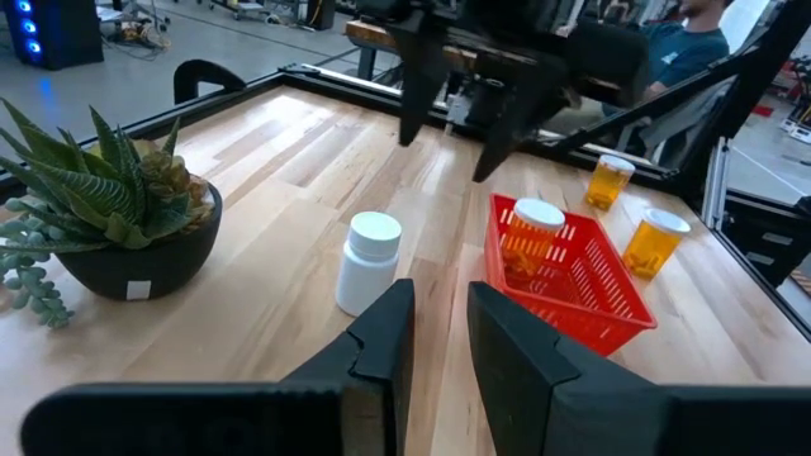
Q: As seen in the picture, which way should the gripper move horizontally to make room between itself and the white cap at x=534, y=209?
A: left
Q: Would moving the gripper left take it toward the white bottle? Yes or no?
A: yes
